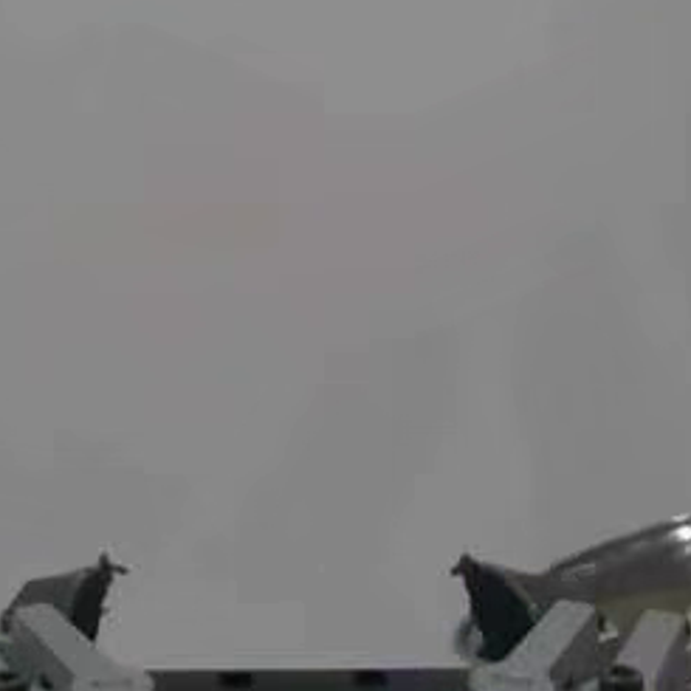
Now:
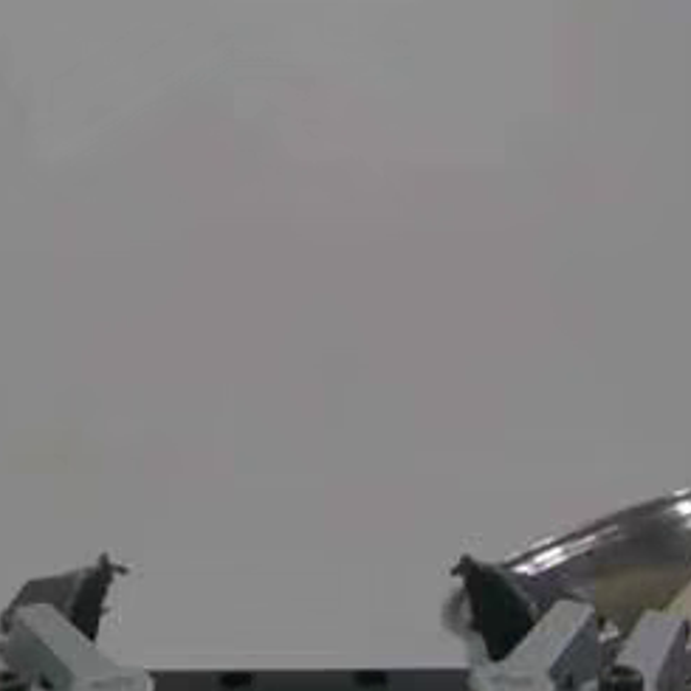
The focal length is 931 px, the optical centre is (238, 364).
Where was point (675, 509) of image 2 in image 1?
[675, 534]
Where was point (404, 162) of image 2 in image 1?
[404, 187]
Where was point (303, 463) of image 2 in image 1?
[304, 485]
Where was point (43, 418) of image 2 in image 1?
[48, 440]
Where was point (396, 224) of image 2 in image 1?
[396, 248]
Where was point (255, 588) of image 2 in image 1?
[257, 608]
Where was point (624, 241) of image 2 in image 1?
[621, 265]
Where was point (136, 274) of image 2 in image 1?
[140, 298]
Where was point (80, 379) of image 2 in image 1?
[84, 401]
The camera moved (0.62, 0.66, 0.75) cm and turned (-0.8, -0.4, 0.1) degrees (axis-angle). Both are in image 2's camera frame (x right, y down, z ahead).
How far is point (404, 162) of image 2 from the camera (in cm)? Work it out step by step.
Match in image 1: (404, 187)
Lens distortion: small
Corrected for the turn = (404, 187) rotated by (0.8, 0.4, -0.1) degrees = (411, 173)
Shift in y = 173 - 162 = 11 px
Pixels from centre = 173 - 364 = -191 px
Depth = (focal length * move down - pixels from centre * move ahead) / shift = (931 * 0.66 - (-191) * 0.75) / 11 = (614.46 - (-143.25)) / 11 = 757.71 / 11 = 68.9 cm
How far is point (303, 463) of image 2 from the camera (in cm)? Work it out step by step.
Match in image 1: (304, 485)
Lens distortion: small
Corrected for the turn = (304, 485) rotated by (0.8, 0.4, -0.1) degrees = (311, 472)
Shift in y = 472 - 463 = 9 px, too small to triangulate
Depth by eye ~ 64.1 cm
